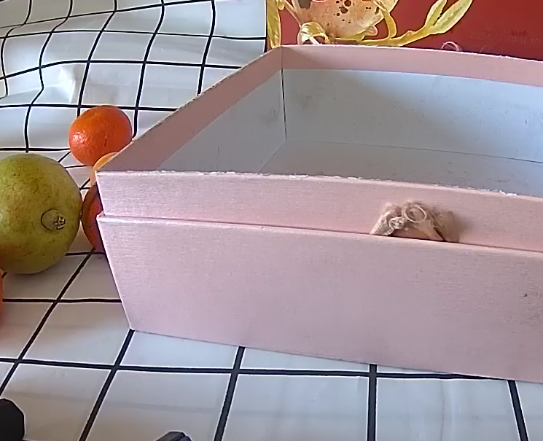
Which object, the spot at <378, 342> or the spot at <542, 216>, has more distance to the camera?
The spot at <378, 342>.
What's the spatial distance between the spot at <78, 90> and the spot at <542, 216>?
Roughly 38.1 cm.
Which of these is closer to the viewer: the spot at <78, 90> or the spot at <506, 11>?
The spot at <506, 11>.
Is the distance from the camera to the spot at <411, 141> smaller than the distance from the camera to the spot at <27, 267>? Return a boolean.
False
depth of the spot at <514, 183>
Roughly 28.9 cm.
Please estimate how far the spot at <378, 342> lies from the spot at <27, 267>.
Roughly 16.9 cm.
